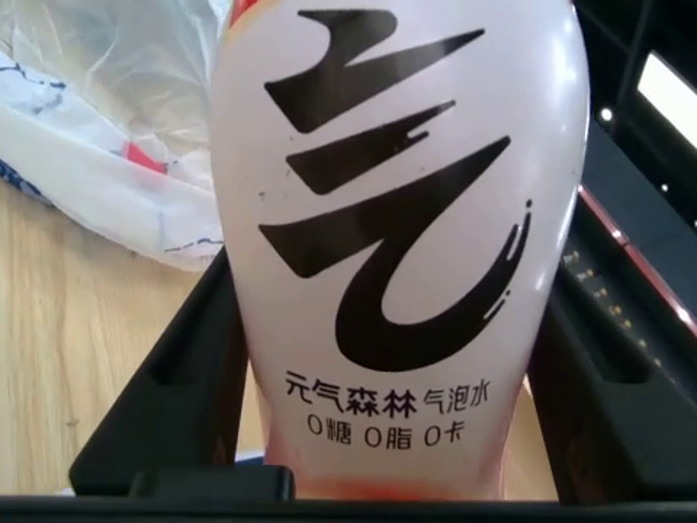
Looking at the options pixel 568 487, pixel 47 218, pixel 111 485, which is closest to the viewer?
pixel 111 485

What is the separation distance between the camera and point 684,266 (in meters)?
1.957

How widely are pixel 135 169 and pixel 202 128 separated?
22.3 centimetres

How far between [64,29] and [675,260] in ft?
7.393

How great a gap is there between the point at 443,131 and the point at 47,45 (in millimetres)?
382

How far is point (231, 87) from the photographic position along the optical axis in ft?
0.228

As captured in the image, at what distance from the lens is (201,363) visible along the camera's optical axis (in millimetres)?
82

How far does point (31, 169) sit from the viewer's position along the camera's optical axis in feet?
0.709

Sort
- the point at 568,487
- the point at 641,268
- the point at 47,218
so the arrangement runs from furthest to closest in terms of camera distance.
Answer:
the point at 641,268, the point at 47,218, the point at 568,487

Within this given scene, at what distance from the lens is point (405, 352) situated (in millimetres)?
76

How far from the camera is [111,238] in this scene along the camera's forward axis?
0.253m

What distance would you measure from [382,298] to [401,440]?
2.8 cm

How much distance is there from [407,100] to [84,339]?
0.700 ft

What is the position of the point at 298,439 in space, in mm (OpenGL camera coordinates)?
(-9, -33, -90)

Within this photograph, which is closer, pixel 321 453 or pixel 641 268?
pixel 321 453

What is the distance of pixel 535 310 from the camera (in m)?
0.082

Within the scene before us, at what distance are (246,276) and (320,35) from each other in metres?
0.040

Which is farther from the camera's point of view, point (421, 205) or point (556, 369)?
point (556, 369)

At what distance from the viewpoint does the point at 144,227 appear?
249 millimetres

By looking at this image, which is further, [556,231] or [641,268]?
[641,268]

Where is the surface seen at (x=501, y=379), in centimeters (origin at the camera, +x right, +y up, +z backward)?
(2.7, -2.1, -8.5)

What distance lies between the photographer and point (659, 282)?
1.833m

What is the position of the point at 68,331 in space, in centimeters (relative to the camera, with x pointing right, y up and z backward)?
(-12.7, -3.2, -21.6)
